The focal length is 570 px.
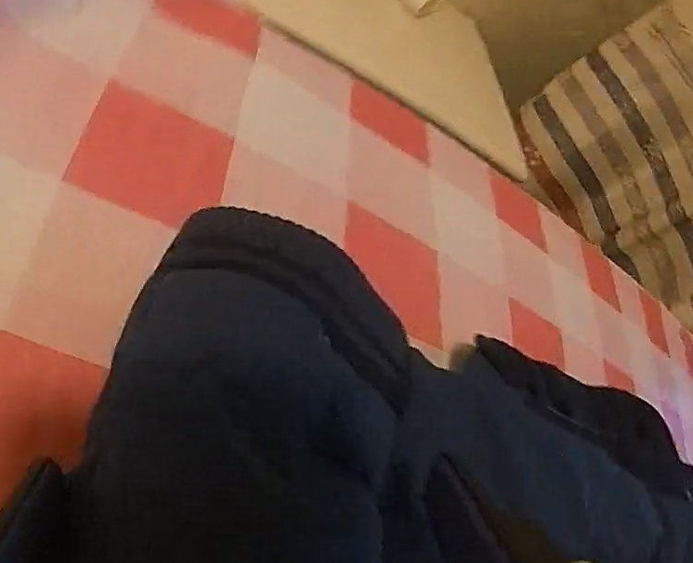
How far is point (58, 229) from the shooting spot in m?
0.16

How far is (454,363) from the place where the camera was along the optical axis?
0.26 meters

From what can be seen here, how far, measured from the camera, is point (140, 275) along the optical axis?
0.567ft

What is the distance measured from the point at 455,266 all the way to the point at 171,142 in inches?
6.06

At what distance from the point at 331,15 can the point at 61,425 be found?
0.65m

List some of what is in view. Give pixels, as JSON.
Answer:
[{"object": "ribbed cuff", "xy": [251, 263]}]

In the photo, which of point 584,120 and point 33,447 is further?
point 584,120

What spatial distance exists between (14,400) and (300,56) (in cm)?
22.6

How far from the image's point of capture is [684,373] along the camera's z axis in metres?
0.50

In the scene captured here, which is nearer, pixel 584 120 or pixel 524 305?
pixel 524 305

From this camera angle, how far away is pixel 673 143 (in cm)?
78.8

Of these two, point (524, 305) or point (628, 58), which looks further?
point (628, 58)

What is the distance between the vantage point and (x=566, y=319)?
1.154 ft

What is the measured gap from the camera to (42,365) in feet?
0.46

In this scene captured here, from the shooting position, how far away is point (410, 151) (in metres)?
0.31

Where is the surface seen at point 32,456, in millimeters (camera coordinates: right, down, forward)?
(-80, 45, 126)

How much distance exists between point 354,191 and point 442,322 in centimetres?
7.2

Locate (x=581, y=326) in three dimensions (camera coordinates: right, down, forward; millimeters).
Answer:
(159, 28, 363)
